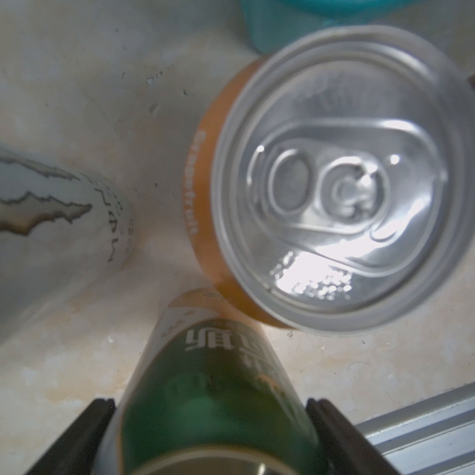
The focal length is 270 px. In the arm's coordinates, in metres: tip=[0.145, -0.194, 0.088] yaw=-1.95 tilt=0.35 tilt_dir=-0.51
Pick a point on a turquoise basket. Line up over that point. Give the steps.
Turquoise basket: at (338, 10)
Spot straight below the gripper: (196, 319)
Offset right in the picture ≈ 0.027 m
Offset up in the picture ≈ 0.102 m
Picture right, in the arm's axes = (cos(yaw), sin(yaw)) = (cos(-1.95), sin(-1.95)) = (-0.370, -0.929)
Picture up, in the arm's axes = (-sin(yaw), cos(yaw)) = (0.929, -0.370)
Move = offset right × picture right + offset up × picture up = 0.027 × (-0.370, -0.929) + 0.102 × (0.929, -0.370) = (0.085, -0.063) m
Target = tip + move = (0.145, -0.194) + (0.085, -0.063) = (0.230, -0.257) m
Length of the move = √(0.085² + (-0.063)²) = 0.106 m
Lined up before the move (within 0.02 m)? 0.106 ≥ 0.02, so no
